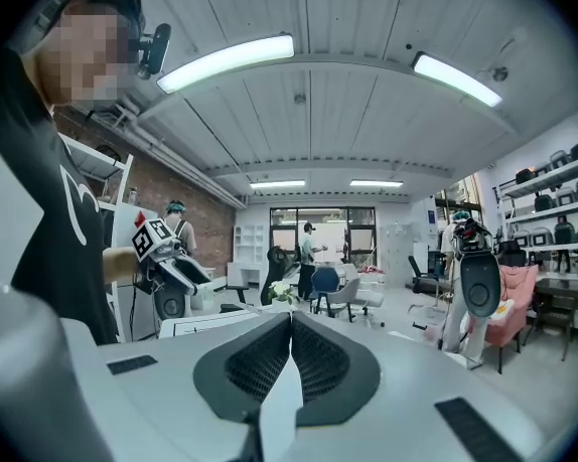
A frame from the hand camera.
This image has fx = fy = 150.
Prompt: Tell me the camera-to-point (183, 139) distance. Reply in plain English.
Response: It's about 2.08 m away.

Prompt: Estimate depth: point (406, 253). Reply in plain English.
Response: 3.74 m from the camera.

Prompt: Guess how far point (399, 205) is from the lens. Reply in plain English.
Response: The camera is 4.17 m from point (399, 205).

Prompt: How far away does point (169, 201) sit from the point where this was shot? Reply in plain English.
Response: Somewhere near 2.35 m.

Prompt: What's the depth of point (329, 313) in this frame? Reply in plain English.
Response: Looks like 1.46 m.

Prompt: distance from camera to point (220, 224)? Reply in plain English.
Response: Close to 4.06 m.

